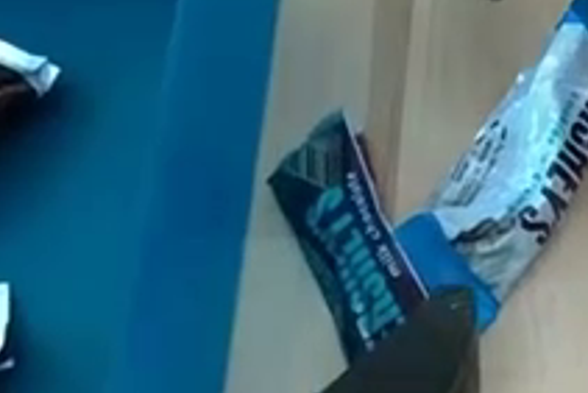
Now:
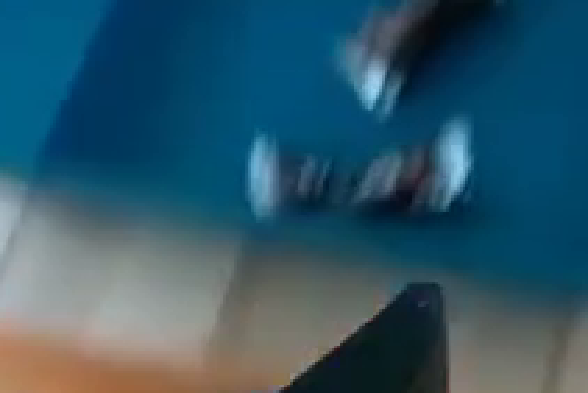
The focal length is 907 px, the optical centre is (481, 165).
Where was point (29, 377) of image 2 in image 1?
out of view
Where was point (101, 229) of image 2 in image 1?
out of view
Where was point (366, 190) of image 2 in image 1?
out of view
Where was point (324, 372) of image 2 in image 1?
on the gripper
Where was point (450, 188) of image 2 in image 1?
out of view
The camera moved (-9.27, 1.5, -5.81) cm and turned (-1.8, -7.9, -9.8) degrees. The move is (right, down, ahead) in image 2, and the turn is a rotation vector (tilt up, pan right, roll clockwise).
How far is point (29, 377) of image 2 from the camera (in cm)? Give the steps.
Same point in image 1: out of view, so can't triangulate
Depth by eye ≈ 26.6 cm
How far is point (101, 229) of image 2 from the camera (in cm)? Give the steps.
Same point in image 1: out of view, so can't triangulate
Depth by eye ≈ 33.5 cm
